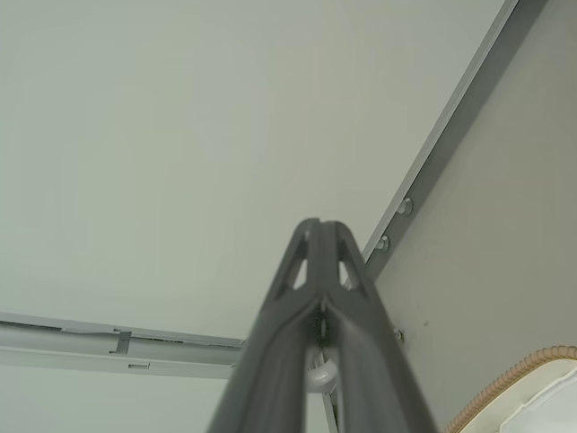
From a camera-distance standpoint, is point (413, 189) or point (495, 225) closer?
point (495, 225)

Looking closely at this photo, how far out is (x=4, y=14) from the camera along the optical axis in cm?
54.2

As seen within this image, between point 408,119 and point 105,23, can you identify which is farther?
point 408,119

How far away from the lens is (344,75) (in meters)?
0.65

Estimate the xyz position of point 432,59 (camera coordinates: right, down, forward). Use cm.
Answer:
(22.1, -23.9, 64.9)

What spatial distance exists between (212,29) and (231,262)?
1.404ft

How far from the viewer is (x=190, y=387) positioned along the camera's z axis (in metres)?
0.82

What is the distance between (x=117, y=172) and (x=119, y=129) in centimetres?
7.4

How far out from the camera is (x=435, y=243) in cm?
78.1

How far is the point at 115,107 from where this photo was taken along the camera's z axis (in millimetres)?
636

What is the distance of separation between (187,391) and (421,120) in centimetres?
62.7

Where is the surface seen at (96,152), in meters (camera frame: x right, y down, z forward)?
(-0.289, -0.098, 0.673)

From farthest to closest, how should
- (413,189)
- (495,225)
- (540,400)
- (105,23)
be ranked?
(413,189)
(495,225)
(105,23)
(540,400)

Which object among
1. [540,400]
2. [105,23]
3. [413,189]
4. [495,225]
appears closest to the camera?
[540,400]

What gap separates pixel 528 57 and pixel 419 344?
50.7 cm

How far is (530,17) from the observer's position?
662 mm

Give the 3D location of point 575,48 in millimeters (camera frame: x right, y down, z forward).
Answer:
(395, -231, 570)

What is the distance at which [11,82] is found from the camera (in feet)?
1.94

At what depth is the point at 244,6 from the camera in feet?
1.89

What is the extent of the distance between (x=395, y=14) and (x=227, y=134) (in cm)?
30.3

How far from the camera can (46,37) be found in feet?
1.86

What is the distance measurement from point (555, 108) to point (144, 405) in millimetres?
794

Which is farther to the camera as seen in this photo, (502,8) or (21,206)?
(21,206)
